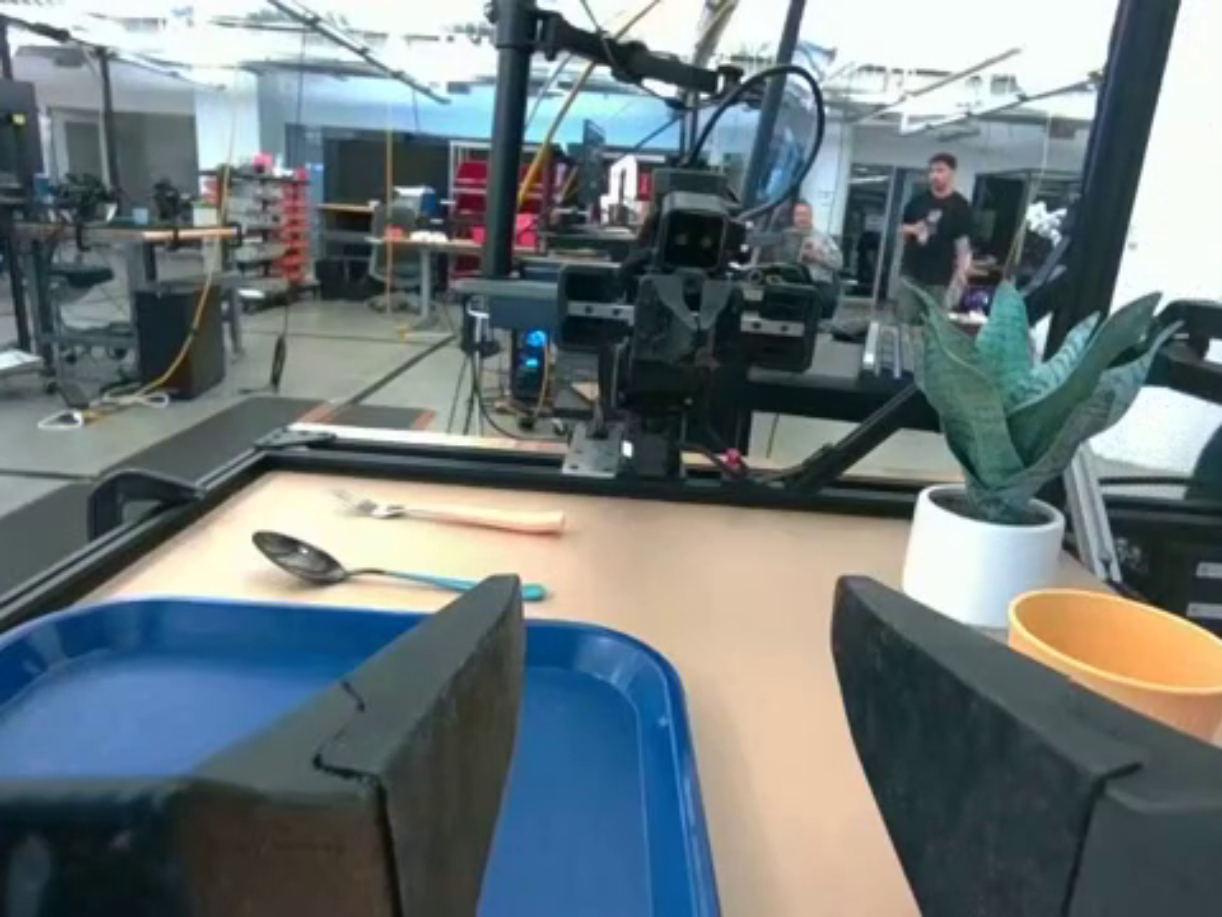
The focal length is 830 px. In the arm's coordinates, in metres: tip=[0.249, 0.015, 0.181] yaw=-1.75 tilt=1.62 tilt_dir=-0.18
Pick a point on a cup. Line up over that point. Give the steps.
Cup: pixel (1126, 648)
Spot straight below the gripper: below the image
Error right in the image ~ 0.228 m
Error up in the image ~ 0.223 m
Image right, in the arm's axes = (cos(yaw), sin(yaw)) = (cos(-1.75), sin(-1.75)) = (-0.178, -0.984)
Image up, in the arm's axes = (-sin(yaw), cos(yaw)) = (0.984, -0.178)
Move = error right * image right + error up * image up = 0.228 * (-0.178, -0.984) + 0.223 * (0.984, -0.178) = (0.179, -0.264) m
New position = tip + move = (0.249, 0.015) + (0.179, -0.264) = (0.428, -0.249) m
Length of the move = sqrt(0.179**2 + (-0.264)**2) = 0.319 m
Lined up before the move (within 0.02 m)? 0.319 >= 0.02, so no
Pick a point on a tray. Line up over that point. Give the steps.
Tray: pixel (120, 686)
Spot straight below the gripper: below the image
Error right in the image ~ -0.262 m
Error up in the image ~ 0.293 m
Image right, in the arm's axes = (cos(yaw), sin(yaw)) = (cos(-1.75), sin(-1.75)) = (-0.178, -0.984)
Image up, in the arm's axes = (-sin(yaw), cos(yaw)) = (0.984, -0.178)
Move = error right * image right + error up * image up = -0.262 * (-0.178, -0.984) + 0.293 * (0.984, -0.178) = (0.335, 0.206) m
New position = tip + move = (0.249, 0.015) + (0.335, 0.206) = (0.584, 0.221) m
Length of the move = sqrt(0.335**2 + 0.206**2) = 0.393 m
Lined up before the move (within 0.02 m)? 0.393 >= 0.02, so no
